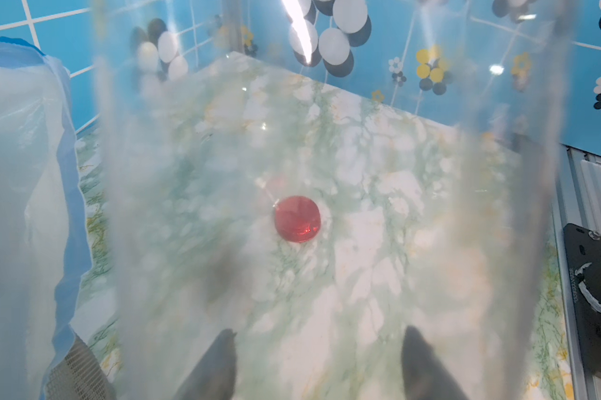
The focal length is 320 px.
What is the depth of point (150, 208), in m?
0.431
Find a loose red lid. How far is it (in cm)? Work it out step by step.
Position in the image: (296, 219)
Edge pixels: (274, 219), (321, 219)
Apparent size = 321 − 274 = 47 px
Physical size ≈ 6.4 cm
Depth = focal length × physical size ÷ apparent size = 320 × 6.4 ÷ 47 = 43.6 cm
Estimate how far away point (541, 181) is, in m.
0.530
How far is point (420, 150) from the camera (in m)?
0.577
